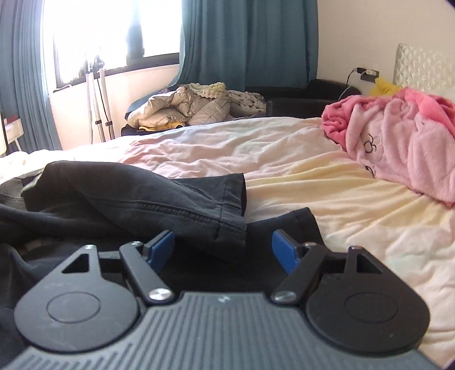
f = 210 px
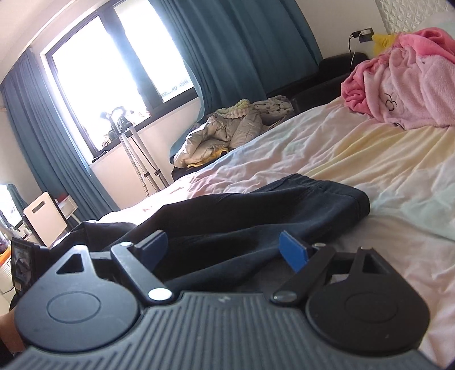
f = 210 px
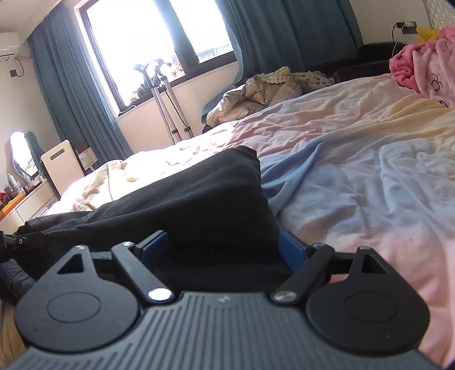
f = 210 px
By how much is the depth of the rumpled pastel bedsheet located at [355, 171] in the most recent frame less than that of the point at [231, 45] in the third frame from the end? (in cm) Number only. 113.1
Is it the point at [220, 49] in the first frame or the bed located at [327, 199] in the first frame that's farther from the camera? point at [220, 49] in the first frame
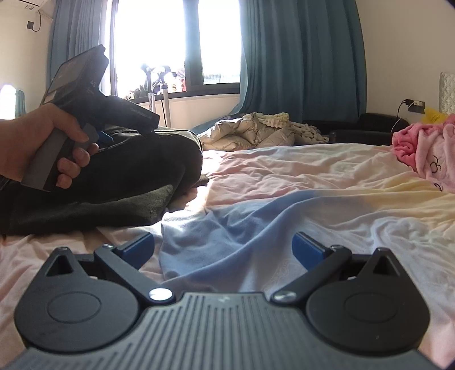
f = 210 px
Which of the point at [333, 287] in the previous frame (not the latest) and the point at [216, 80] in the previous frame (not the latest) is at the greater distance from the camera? point at [216, 80] in the previous frame (not the latest)
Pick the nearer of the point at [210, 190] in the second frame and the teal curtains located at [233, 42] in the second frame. point at [210, 190] in the second frame
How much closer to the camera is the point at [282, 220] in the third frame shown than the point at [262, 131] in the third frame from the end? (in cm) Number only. 102.1
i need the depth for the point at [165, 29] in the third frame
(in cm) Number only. 152.8
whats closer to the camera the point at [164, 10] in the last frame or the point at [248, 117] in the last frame point at [248, 117] in the last frame
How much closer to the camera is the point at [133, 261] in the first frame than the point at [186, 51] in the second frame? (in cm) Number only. 134.8
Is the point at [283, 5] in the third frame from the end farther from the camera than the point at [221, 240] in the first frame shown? yes
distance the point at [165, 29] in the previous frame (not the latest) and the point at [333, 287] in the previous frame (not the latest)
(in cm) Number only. 214.4
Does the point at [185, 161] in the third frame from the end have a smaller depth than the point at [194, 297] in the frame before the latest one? no
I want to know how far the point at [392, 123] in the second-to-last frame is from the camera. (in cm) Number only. 30.8
